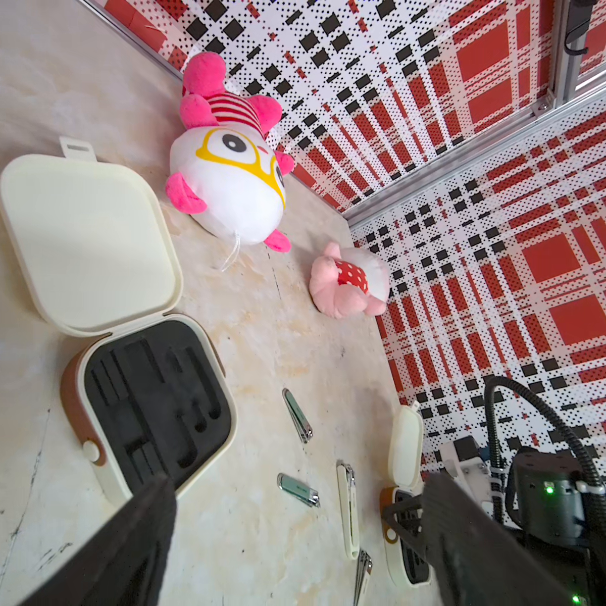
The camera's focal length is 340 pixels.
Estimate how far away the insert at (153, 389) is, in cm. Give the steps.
Physical size ~ 9.7 cm
Edge pixels: (130, 335), (190, 475)
Apparent size = sqrt((190 - 130)**2 + (475 - 335)**2) = 152 px
Distance from the camera = focal length * physical size / apparent size = 340 * 9.7 / 152 = 21.7 cm
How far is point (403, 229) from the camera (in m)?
0.777
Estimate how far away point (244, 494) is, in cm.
27.7
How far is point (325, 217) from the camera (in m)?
0.660
